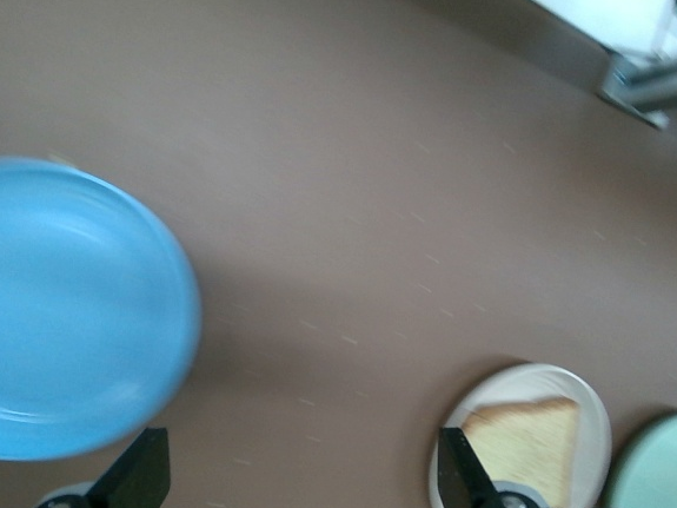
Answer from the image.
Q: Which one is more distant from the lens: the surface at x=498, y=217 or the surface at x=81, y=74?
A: the surface at x=498, y=217
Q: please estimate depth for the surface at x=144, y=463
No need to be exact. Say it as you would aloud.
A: thirteen centimetres
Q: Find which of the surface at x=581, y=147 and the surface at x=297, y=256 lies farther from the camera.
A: the surface at x=581, y=147
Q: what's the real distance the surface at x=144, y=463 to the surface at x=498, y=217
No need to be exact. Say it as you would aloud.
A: thirty-seven centimetres
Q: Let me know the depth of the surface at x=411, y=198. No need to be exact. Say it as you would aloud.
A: forty centimetres
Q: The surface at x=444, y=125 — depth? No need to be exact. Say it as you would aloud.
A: forty centimetres
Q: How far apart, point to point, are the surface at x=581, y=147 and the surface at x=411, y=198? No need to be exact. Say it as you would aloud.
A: nineteen centimetres
